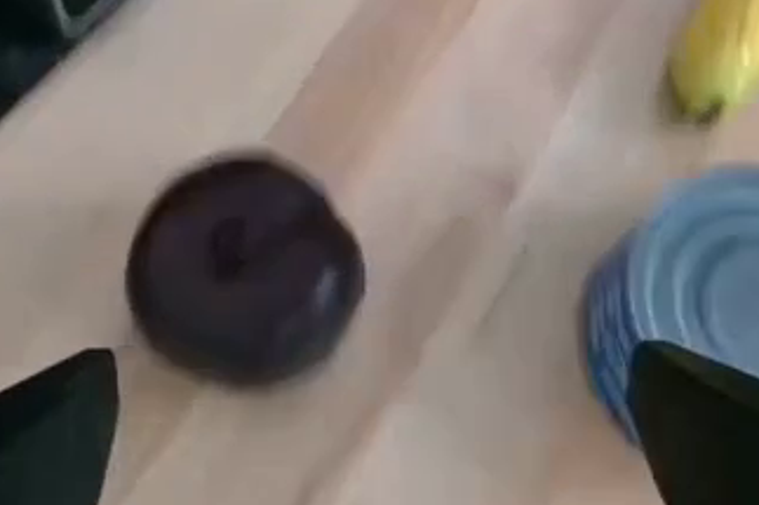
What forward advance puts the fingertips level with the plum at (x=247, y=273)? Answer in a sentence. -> Moving straight along its axis, the tool tip reaches the level of the plum at (x=247, y=273) after 2.2 in.
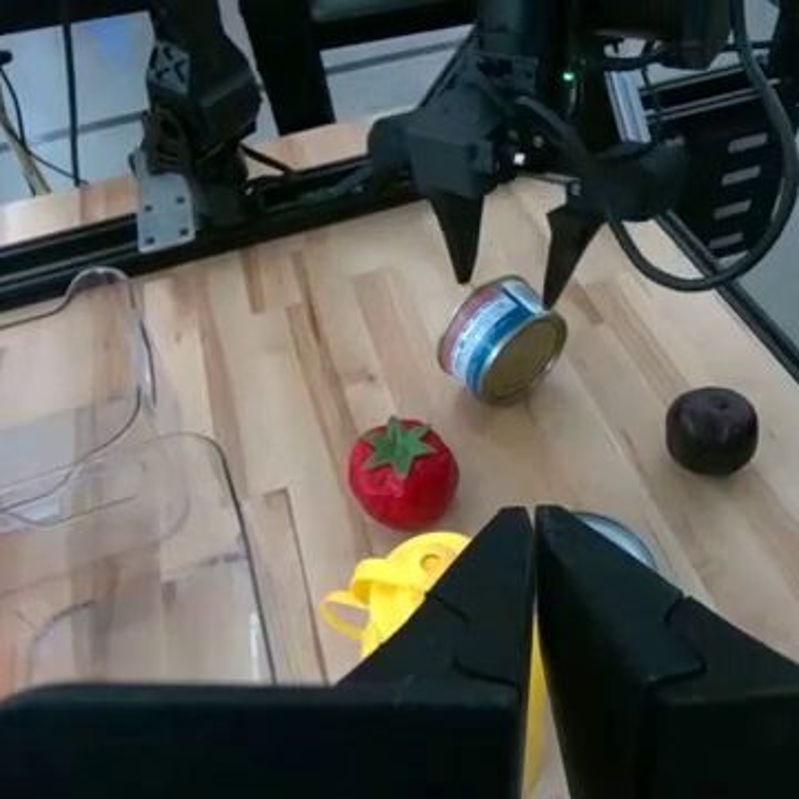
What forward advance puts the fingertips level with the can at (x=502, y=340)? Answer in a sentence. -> Moving straight along its axis, the tool tip reaches the level of the can at (x=502, y=340) after 13.8 in.
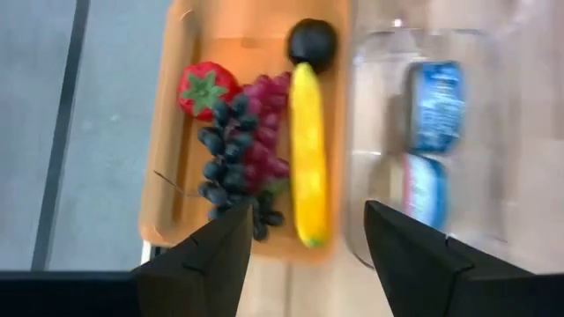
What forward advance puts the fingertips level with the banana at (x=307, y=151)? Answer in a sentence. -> Moving straight along its axis, the tool tip reaches the level of the banana at (x=307, y=151) after 6.7 in.
